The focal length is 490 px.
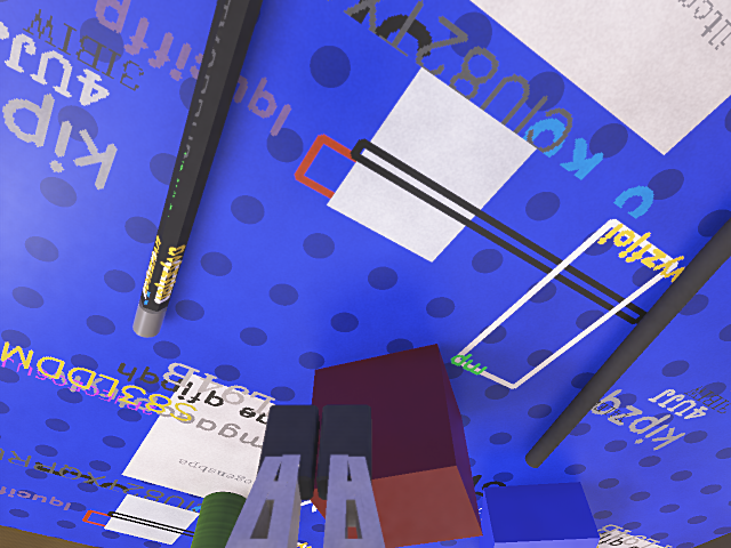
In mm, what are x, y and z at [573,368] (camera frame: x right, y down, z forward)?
(75, 34, 176)

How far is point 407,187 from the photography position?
5.12 inches

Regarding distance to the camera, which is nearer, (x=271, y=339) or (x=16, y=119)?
(x=16, y=119)

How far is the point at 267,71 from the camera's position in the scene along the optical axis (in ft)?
0.365

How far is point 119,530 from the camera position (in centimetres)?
25.6

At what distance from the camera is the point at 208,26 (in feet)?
0.346

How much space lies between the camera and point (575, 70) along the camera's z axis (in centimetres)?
11.1

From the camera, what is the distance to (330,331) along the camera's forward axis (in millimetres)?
164

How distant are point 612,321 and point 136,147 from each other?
151mm

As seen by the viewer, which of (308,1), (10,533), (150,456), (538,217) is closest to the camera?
(308,1)

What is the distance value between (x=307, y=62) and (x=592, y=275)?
4.03 inches

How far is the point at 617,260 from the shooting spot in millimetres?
145

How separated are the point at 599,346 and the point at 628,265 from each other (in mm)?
35

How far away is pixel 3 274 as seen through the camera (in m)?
0.148

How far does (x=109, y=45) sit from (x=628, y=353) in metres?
0.171

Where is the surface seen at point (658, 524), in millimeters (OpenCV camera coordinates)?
(151, 129, 252)

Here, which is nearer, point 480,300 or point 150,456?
point 480,300
